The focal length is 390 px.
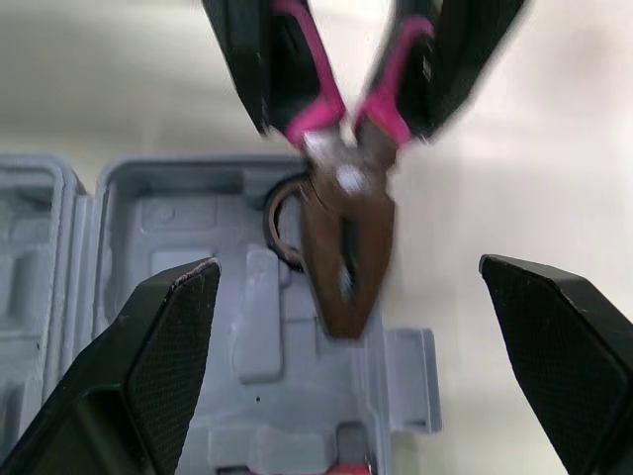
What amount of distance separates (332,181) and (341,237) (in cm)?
1.5

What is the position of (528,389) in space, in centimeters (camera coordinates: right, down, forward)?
(4.4, 3.2, 8.1)

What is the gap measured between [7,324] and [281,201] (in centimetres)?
12.6

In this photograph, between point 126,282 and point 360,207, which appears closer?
point 360,207

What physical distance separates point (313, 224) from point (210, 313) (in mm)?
35

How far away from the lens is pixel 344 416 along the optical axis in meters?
0.17

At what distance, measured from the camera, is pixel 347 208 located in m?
0.10

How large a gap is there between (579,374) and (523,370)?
0.02 m

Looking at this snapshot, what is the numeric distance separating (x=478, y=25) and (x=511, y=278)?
57mm

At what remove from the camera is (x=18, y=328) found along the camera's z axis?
15.8 cm

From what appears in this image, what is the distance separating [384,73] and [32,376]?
0.17 m

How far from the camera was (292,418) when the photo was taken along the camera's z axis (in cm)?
16.3

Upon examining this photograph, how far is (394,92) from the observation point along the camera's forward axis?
11.3cm

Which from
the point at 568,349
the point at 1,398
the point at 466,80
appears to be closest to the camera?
the point at 568,349

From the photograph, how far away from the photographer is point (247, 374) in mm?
164

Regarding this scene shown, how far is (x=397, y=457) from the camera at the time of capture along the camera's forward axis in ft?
0.56

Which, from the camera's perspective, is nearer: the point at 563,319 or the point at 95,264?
the point at 563,319

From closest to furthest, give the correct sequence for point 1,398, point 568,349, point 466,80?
1. point 568,349
2. point 466,80
3. point 1,398

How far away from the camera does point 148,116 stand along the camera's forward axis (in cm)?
19.1

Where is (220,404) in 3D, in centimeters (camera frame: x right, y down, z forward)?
(-4.2, 7.0, 16.2)

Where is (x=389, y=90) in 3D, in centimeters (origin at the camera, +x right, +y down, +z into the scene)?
(2.0, -4.3, 11.3)

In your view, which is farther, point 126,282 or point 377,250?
point 126,282

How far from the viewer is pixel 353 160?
0.11 meters
